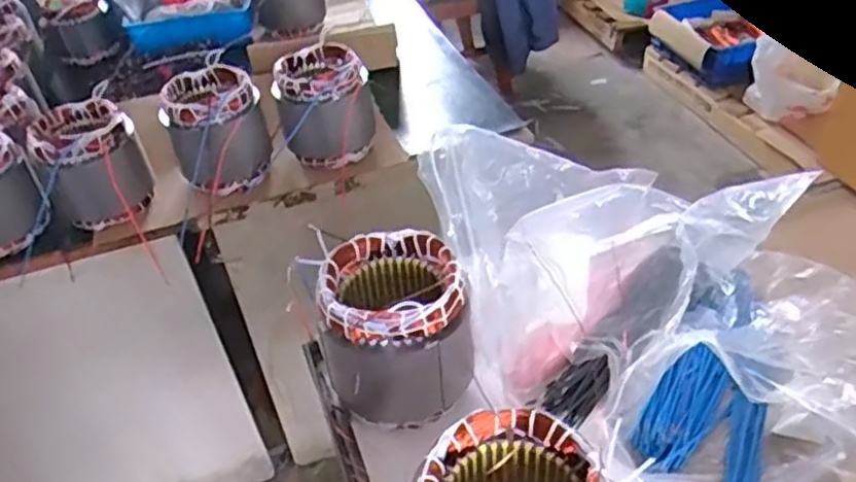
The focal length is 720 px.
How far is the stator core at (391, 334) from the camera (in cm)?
74.9
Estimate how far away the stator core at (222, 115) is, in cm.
119.1
